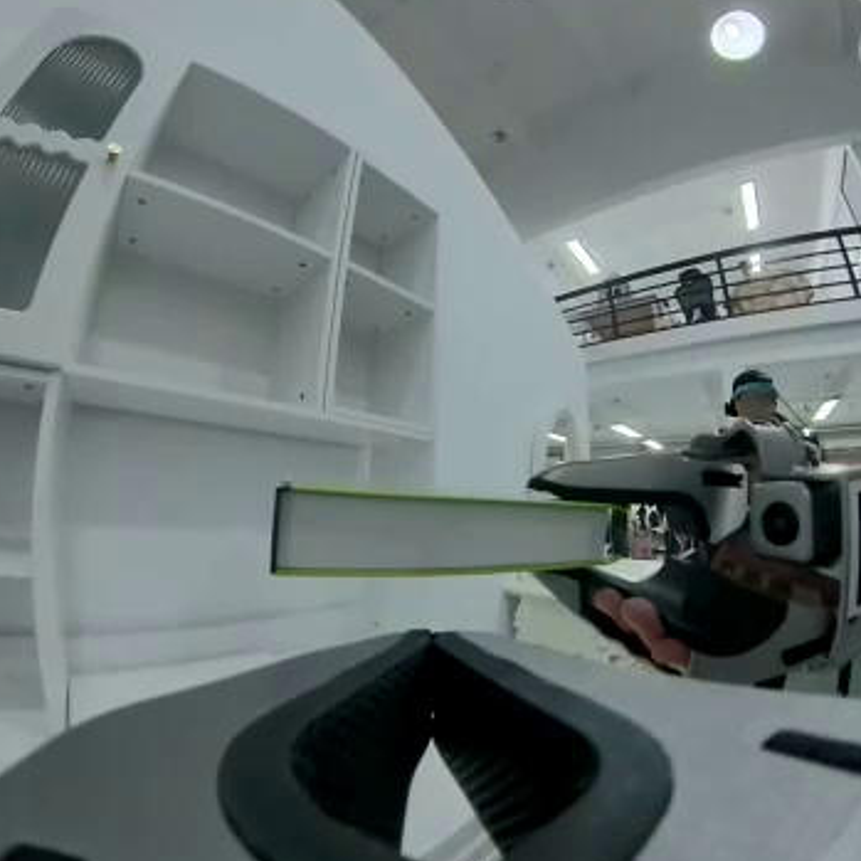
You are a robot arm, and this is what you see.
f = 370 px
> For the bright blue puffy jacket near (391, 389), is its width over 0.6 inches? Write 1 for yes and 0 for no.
I don't see any bright blue puffy jacket in this image.
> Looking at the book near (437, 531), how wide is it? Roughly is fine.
My estimate is 1 inch.
